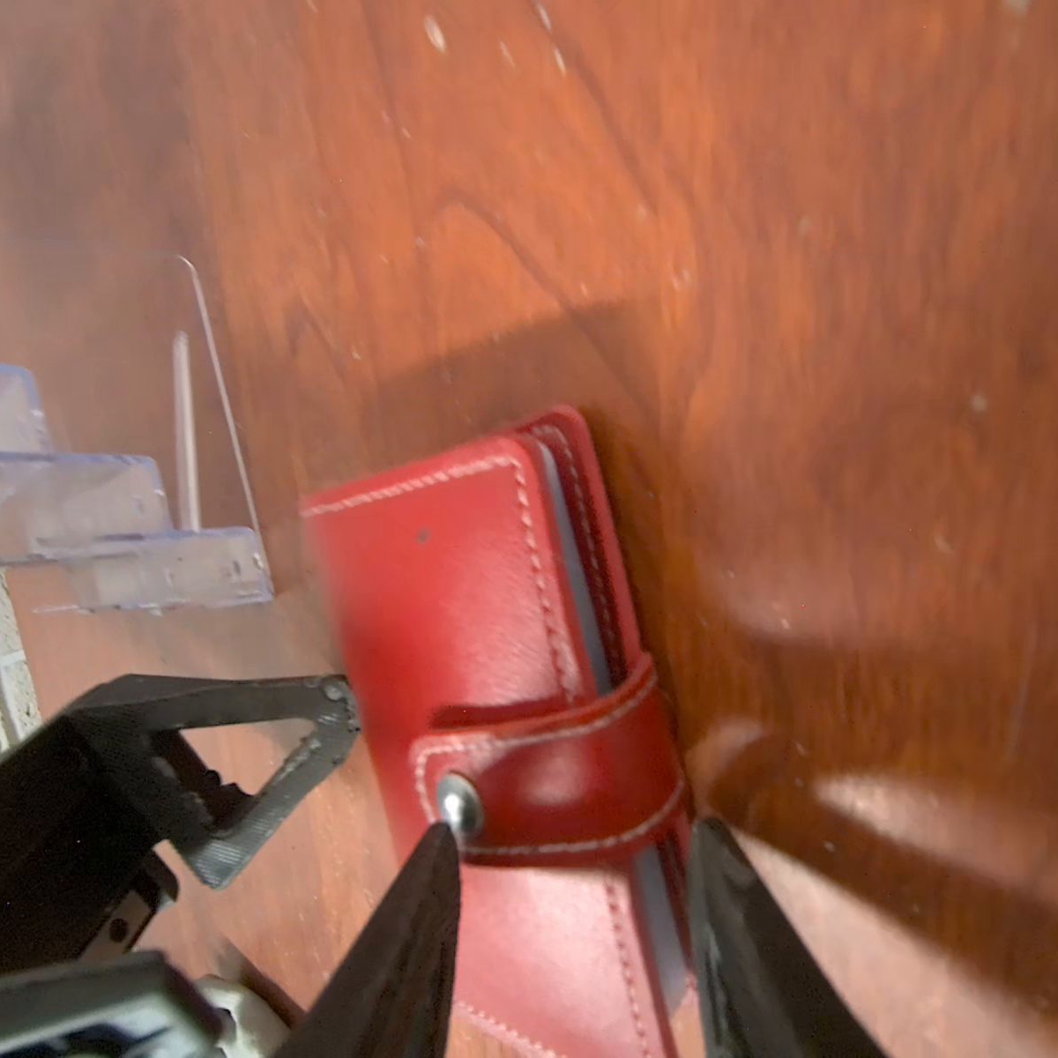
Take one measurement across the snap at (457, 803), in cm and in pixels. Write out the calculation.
Actual size: about 1.0 cm
Edge pixels: (440, 780), (480, 832)
Size in the image = sqrt((480 - 440)^2 + (832 - 780)^2) = 66 px
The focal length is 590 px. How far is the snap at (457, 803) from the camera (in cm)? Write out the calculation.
Depth = focal length * actual size / size in the image = 590 * 1.0 / 66 = 8.9 cm
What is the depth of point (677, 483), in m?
0.095
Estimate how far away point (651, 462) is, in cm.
9.8
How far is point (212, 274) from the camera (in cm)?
17.7
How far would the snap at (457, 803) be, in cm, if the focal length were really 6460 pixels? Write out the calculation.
Depth = focal length * actual size / size in the image = 6460 * 1.0 / 66 = 97.9 cm
